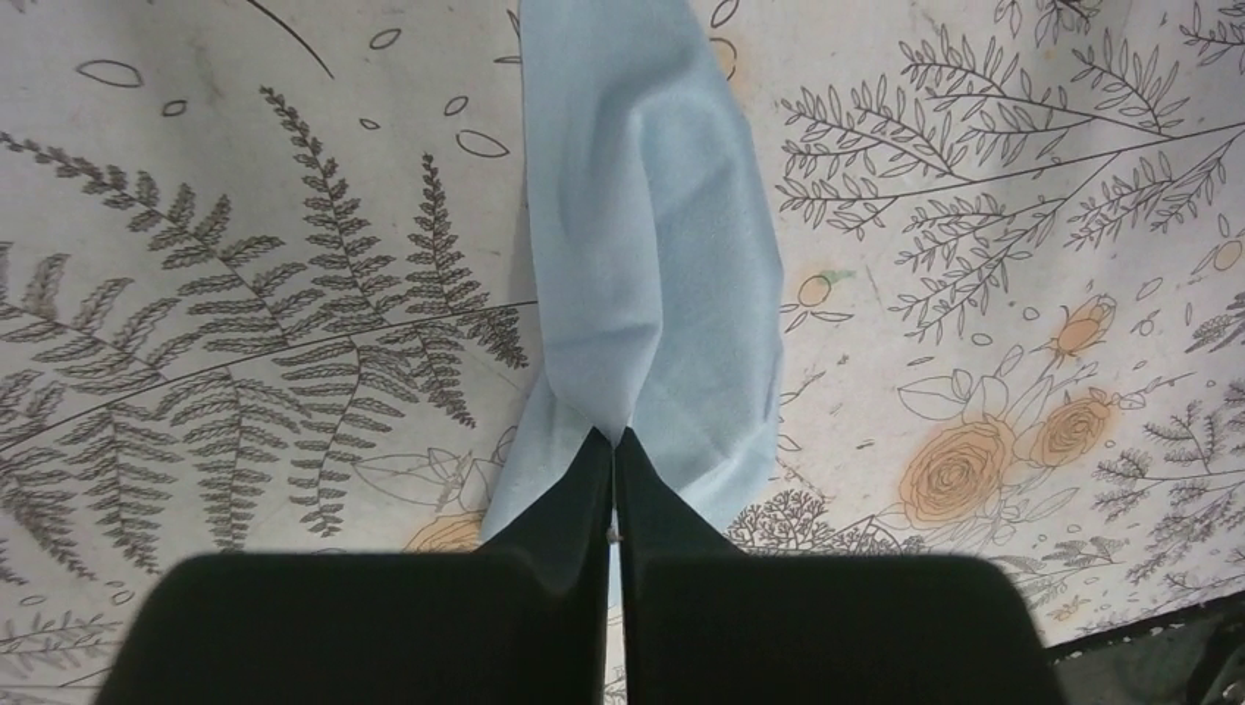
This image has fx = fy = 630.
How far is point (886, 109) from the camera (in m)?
0.136
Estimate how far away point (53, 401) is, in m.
0.123
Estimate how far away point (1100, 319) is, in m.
0.180
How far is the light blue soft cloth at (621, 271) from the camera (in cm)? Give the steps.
Actual size ≈ 5.5 cm
Edge pixels: (535, 265), (779, 283)
Size in pixels = sqrt((779 - 535)^2 + (283 - 265)^2) = 245 px
Distance = focal length * actual size / size in pixels = 630 * 5.5 / 245 = 14.1 cm
